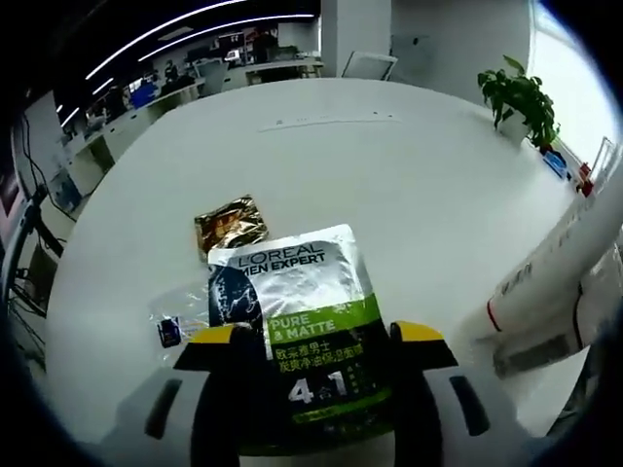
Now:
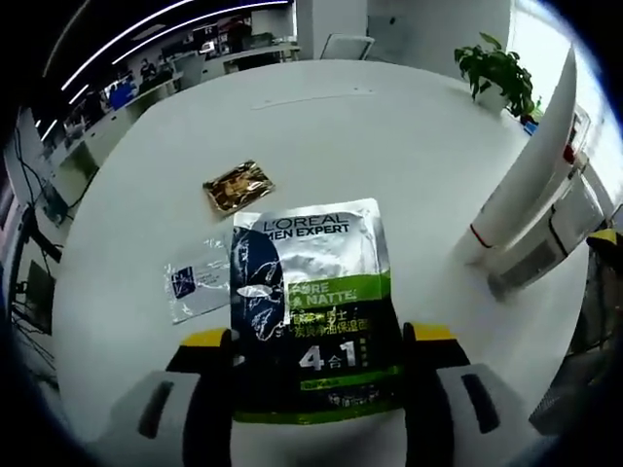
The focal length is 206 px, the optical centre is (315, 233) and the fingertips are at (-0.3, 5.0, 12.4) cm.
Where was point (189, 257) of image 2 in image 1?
[175, 304]
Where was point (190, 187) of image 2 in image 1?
[184, 219]
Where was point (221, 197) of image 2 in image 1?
[211, 238]
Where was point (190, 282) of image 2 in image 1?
[176, 333]
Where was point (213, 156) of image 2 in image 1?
[214, 181]
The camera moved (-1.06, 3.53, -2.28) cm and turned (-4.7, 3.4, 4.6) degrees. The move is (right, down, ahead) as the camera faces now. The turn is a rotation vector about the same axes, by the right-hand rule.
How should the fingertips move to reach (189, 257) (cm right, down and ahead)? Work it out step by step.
In image 1: (175, 304)
Lens distortion: too large to triangulate
Depth by eye ≈ 15.1 cm
Right of the camera ≈ -10.7 cm
Down from the camera ≈ 2.1 cm
From the fingertips = (right, down, depth) − fingertips = (-10.7, 2.1, 15.1) − (-0.3, 5.0, 12.4) = (-10.4, -2.9, 2.7) cm
Between the fingers? no
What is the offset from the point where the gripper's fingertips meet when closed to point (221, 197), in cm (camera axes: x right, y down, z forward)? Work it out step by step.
In image 1: (211, 238)
Lens distortion: too large to triangulate
Depth by eye ≈ 18.8 cm
Right of the camera ≈ -9.4 cm
Down from the camera ≈ -3.6 cm
From the fingertips = (right, down, depth) − fingertips = (-9.4, -3.6, 18.8) − (-0.3, 5.0, 12.4) = (-9.1, -8.6, 6.4) cm
Between the fingers? no
